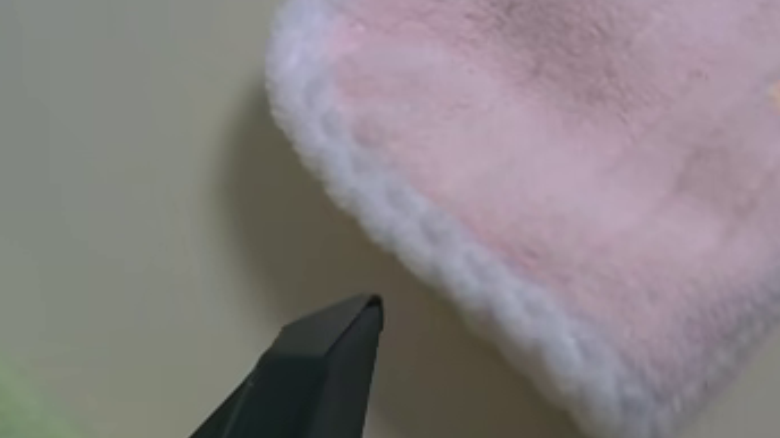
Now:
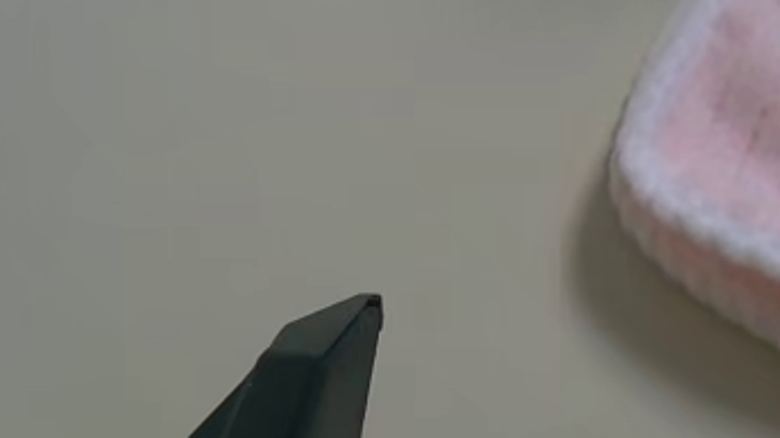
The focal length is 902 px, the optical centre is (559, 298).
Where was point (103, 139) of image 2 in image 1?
out of view
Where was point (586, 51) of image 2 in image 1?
out of view
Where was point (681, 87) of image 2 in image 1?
out of view
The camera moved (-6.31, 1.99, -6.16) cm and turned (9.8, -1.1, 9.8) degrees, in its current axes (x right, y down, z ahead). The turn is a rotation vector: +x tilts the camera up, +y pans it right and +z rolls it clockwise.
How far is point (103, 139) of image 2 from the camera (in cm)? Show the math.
Same point in image 1: out of view, so can't triangulate
Estimated depth ≈ 25.1 cm
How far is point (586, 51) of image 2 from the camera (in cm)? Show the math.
Same point in image 1: out of view, so can't triangulate
Estimated depth ≈ 25.8 cm
